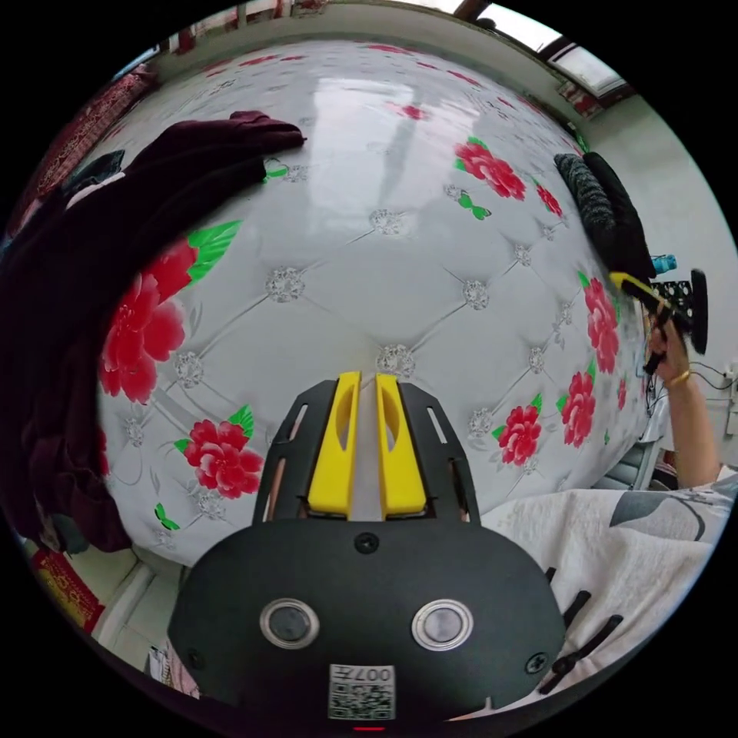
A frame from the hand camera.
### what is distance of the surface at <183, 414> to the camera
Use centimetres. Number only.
13.4

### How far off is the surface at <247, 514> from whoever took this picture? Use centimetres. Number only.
14.7

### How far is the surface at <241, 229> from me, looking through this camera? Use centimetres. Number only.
14.1

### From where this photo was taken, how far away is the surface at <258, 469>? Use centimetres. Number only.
15.0

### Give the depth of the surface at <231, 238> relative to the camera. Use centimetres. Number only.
14.0

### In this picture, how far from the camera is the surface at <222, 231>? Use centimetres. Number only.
13.8

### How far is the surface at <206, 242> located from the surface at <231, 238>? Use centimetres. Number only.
2.6

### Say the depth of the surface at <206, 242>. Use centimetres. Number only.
13.5

